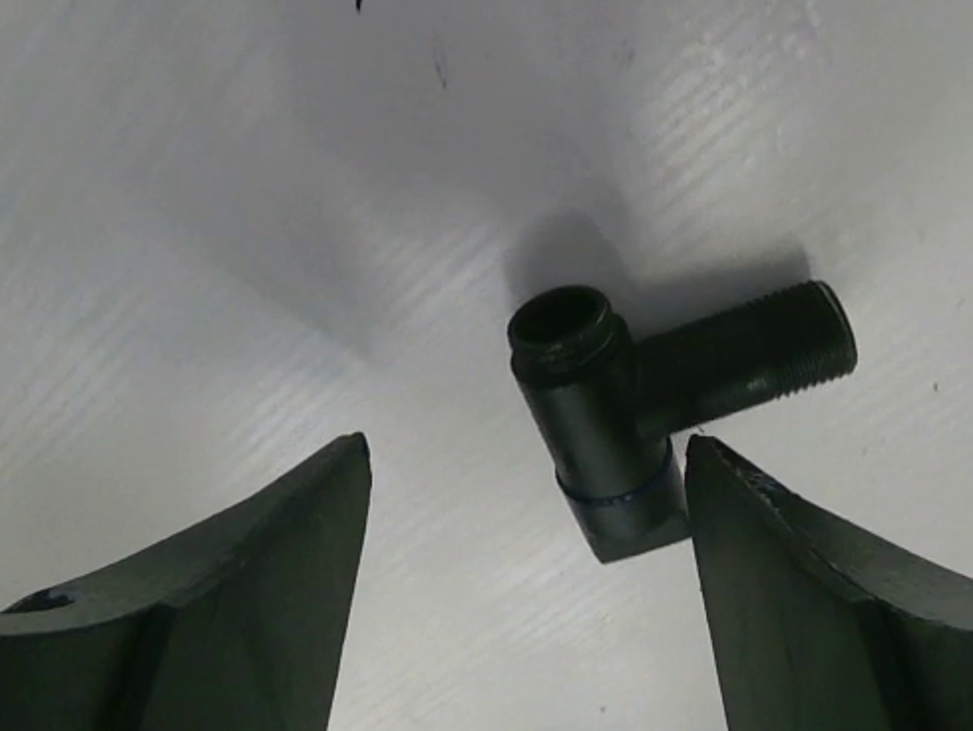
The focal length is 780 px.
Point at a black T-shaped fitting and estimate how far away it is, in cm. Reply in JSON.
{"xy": [607, 397], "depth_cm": 14.2}
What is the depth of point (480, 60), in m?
0.13
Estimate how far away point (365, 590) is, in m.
0.21
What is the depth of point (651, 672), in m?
0.24
